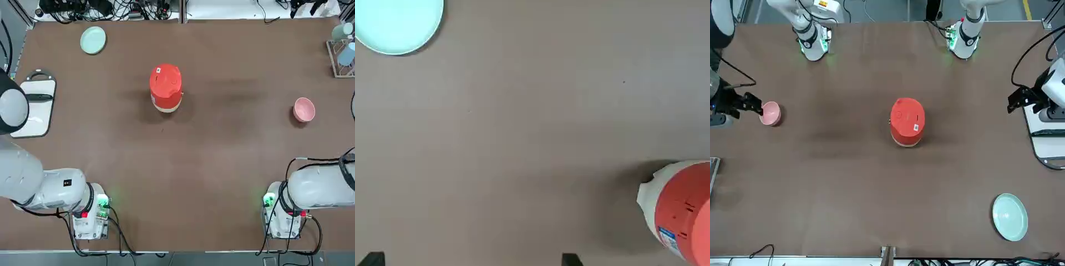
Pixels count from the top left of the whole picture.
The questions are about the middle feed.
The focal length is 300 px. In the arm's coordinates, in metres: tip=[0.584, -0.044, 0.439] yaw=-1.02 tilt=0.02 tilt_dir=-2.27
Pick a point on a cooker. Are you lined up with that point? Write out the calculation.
Cooker: at (697, 230)
Where the gripper would land: (489, 153)
Offset right in the image ≈ 0.304 m
Offset up in the image ≈ -0.090 m
Image right, in the arm's axes = (cos(yaw), sin(yaw)) = (cos(-1.02), sin(-1.02)) = (0.523, -0.852)
Image up, in the arm's axes = (-sin(yaw), cos(yaw)) = (0.852, 0.523)
Move = offset right × image right + offset up × image up = 0.304 × (0.523, -0.852) + (-0.090) × (0.852, 0.523) = (0.082, -0.306) m
New position = tip + move = (0.584, -0.044) + (0.082, -0.306) = (0.666, -0.350) m
Distance to move = √(0.082² + (-0.306)²) = 0.317 m
Lined up (within 0.02 m)? 0.317 ≥ 0.02, so no
